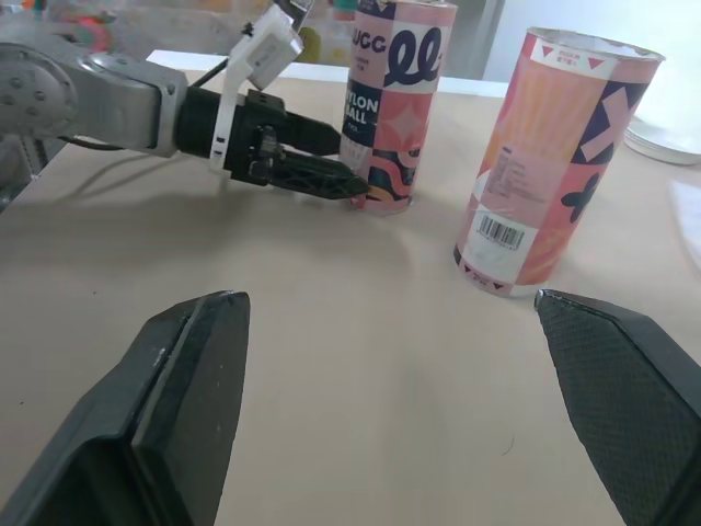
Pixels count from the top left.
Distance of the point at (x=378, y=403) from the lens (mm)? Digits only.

199

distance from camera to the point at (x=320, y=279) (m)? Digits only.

0.264

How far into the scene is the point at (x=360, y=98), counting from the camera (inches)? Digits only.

11.8

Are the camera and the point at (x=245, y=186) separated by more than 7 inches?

yes

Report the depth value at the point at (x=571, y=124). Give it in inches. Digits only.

8.6

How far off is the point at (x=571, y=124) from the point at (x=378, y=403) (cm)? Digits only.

17.1

